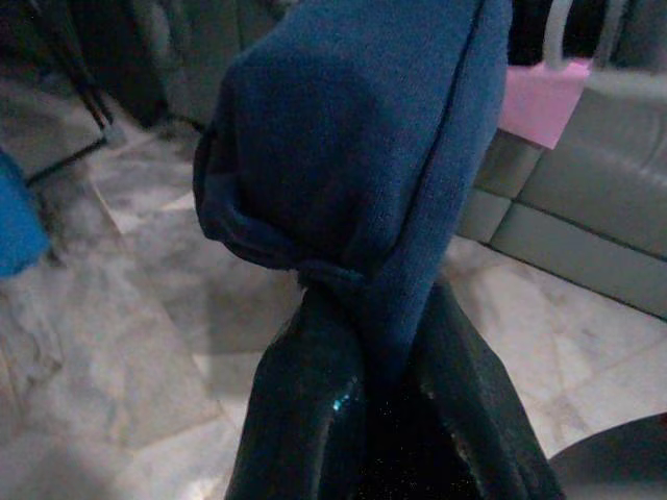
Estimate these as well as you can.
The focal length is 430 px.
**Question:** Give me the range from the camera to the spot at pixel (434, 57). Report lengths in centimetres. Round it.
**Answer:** 7 cm

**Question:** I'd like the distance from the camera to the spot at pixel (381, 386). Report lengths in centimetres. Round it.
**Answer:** 7 cm

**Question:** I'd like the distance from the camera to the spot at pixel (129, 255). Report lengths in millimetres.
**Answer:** 1005 mm

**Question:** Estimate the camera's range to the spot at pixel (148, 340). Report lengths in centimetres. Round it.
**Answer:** 87 cm

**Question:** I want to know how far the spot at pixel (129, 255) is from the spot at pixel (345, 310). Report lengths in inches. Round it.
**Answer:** 42 in

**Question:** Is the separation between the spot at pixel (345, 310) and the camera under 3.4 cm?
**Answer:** no

